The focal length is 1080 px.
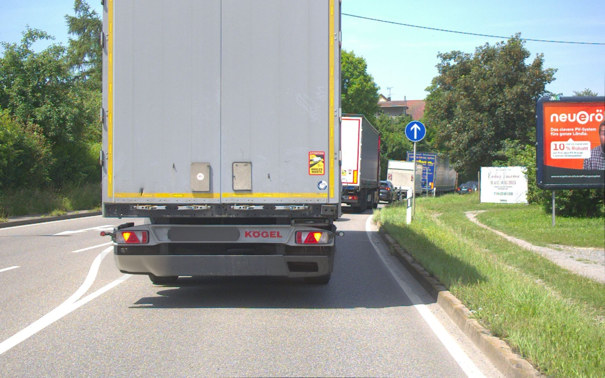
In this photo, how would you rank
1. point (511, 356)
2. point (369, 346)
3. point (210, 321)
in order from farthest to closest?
point (210, 321), point (369, 346), point (511, 356)

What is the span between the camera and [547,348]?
317 inches

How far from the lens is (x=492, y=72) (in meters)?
57.0

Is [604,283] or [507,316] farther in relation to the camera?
[604,283]

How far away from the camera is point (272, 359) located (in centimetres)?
861

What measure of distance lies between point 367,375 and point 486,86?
5064cm

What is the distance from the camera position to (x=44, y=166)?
34.6 meters

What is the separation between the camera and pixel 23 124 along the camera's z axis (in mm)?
33805

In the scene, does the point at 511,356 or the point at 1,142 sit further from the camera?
the point at 1,142

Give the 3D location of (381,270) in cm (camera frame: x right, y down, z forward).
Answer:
(124, 130, 1652)

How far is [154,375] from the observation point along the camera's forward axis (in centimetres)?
801

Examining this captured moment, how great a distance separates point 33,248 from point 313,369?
507 inches

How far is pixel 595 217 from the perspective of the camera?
3789 cm

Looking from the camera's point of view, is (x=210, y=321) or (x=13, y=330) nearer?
(x=13, y=330)

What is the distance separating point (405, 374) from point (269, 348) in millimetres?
1490

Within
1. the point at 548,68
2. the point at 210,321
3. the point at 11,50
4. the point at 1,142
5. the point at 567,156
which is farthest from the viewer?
the point at 548,68

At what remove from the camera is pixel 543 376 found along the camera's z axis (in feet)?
23.9

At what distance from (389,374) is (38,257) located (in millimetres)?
11456

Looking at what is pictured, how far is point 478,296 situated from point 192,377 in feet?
13.0

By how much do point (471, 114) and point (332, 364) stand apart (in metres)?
49.5

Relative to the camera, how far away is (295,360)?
8633 mm

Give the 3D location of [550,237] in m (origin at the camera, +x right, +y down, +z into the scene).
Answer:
(6.97, 1.45, 30.04)

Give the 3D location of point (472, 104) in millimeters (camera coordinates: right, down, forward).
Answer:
(9379, -4380, 58908)
